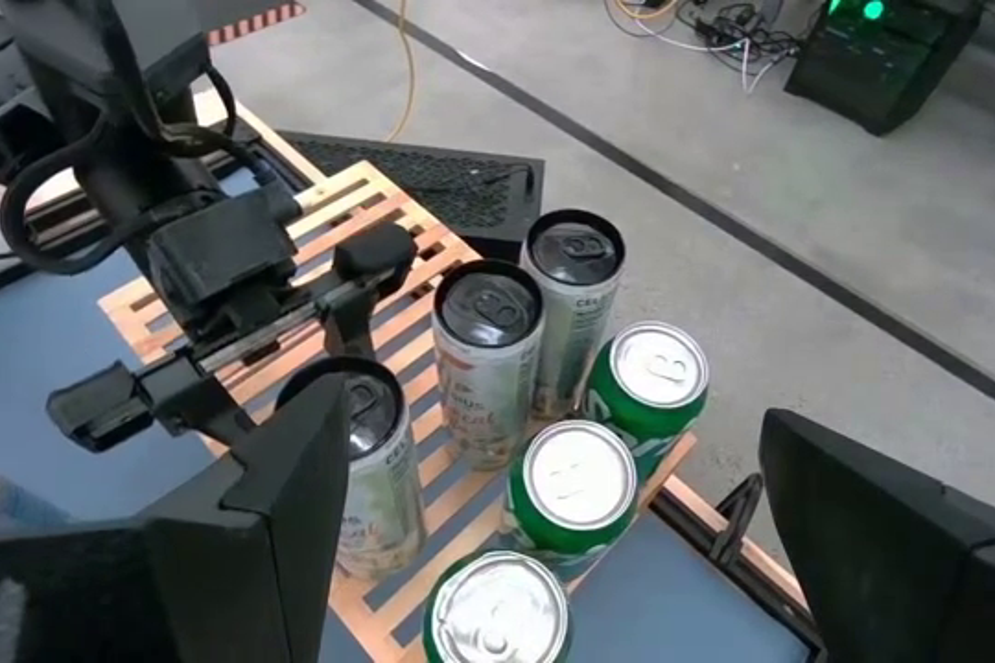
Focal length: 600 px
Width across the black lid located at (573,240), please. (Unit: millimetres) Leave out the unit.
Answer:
52
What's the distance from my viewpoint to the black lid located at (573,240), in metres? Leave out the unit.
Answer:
0.329
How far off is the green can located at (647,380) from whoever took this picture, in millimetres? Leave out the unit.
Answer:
323
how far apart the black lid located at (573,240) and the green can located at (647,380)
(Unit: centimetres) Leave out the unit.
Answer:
8.6
